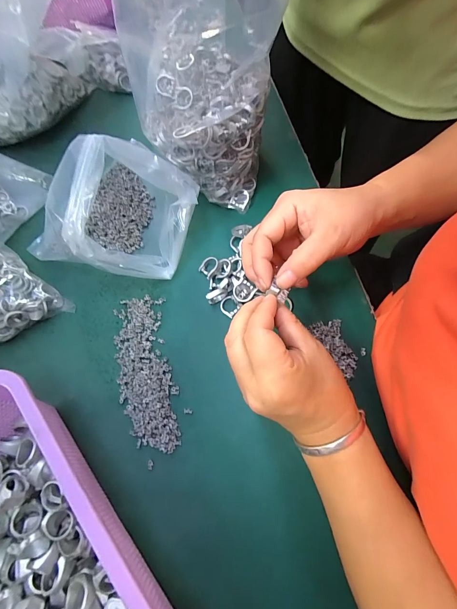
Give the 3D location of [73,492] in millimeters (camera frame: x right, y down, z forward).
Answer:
(-116, 142, 217)

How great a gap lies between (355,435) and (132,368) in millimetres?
229

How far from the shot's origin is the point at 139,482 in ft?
0.936

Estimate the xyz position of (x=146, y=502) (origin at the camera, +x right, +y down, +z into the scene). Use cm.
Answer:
(-7.9, 19.2, 27.9)

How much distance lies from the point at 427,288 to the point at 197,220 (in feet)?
0.888

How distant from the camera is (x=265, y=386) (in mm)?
179

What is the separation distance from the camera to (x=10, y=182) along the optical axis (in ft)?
1.381

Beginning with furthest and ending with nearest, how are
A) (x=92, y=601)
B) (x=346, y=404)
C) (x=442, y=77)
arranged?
(x=442, y=77) → (x=92, y=601) → (x=346, y=404)

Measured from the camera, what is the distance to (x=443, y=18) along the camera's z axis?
0.256m

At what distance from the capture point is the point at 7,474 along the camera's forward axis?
27.6 cm

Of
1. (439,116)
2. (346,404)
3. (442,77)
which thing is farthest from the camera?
(439,116)

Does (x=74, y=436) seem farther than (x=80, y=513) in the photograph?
Yes

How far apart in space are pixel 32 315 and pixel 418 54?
494 millimetres

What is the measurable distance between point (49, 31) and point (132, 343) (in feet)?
1.390

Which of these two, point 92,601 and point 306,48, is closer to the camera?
point 92,601

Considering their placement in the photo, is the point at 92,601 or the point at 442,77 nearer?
the point at 92,601

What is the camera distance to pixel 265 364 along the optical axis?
7.17 inches

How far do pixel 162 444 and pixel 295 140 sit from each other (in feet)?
1.401

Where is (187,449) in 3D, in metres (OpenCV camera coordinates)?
(-0.041, 0.147, 0.292)

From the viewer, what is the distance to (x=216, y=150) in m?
0.304

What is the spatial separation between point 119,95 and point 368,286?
1.650 feet

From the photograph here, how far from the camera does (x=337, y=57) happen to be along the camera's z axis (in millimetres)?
339

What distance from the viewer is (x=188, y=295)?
347 mm
